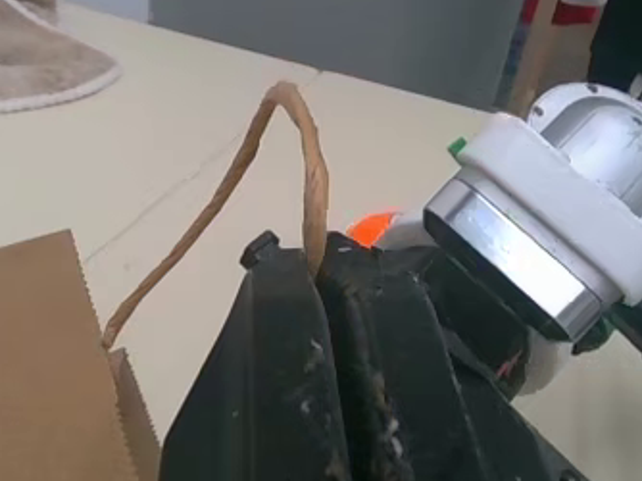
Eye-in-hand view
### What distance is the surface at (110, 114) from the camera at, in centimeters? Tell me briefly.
58 centimeters, roughly.

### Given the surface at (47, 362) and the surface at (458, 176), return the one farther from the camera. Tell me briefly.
The surface at (458, 176) is more distant.

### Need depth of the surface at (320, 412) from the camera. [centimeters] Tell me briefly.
Somewhere near 6 centimeters.

